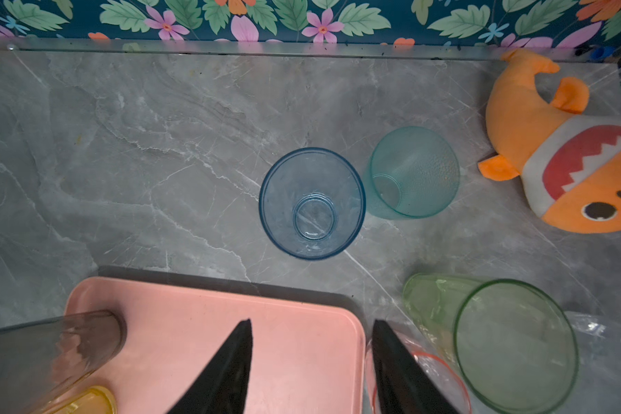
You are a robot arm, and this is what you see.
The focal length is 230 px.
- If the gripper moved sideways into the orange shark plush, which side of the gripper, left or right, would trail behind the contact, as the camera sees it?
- Left.
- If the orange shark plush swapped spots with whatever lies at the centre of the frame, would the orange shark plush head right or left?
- Left.
